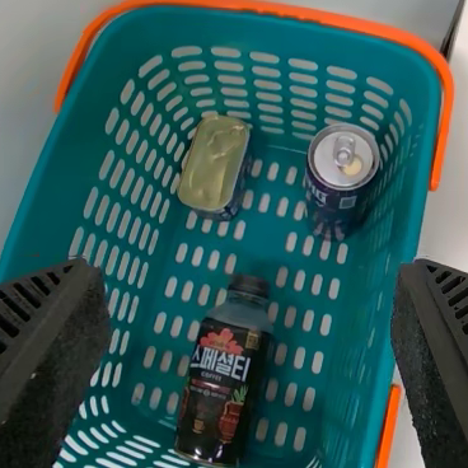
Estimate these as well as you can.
The width of the coffee bottle is 6 centimetres.
Seen from the camera, the basket lies at a depth of 38 centimetres.
The estimated length of the coffee bottle is 16 centimetres.
Measured from the camera, the coffee bottle is 41 centimetres away.
